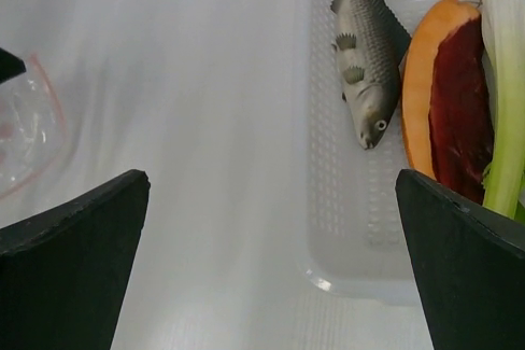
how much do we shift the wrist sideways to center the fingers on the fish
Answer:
right by 90 millimetres
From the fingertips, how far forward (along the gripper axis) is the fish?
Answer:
around 235 millimetres
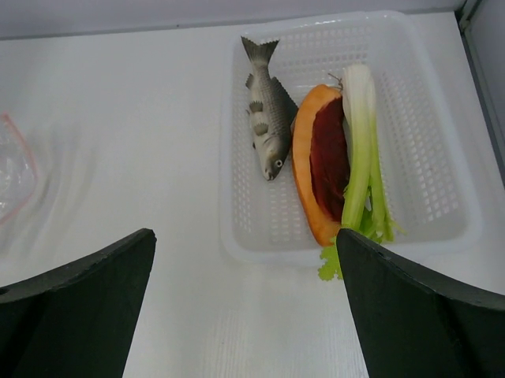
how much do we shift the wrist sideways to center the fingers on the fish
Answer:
right by 33 millimetres
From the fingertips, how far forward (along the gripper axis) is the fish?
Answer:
around 289 millimetres
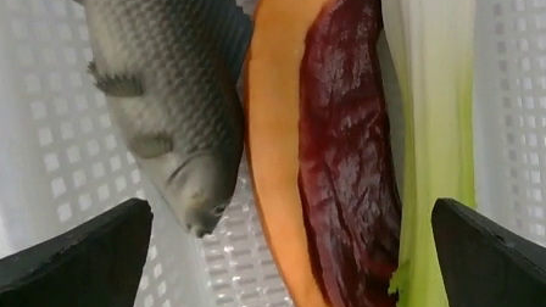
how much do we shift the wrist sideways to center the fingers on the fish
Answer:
left by 54 millimetres
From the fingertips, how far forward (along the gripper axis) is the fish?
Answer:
around 90 millimetres
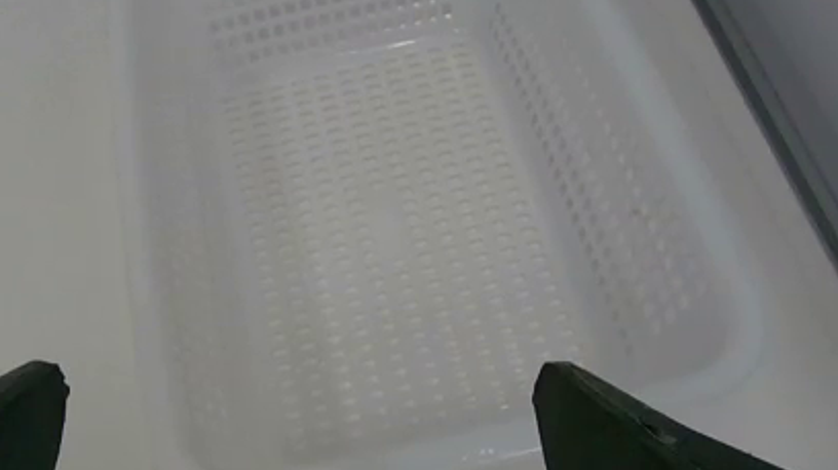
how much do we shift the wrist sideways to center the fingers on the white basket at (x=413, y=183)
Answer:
right by 66 millimetres
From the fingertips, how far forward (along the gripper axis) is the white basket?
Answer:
around 287 millimetres
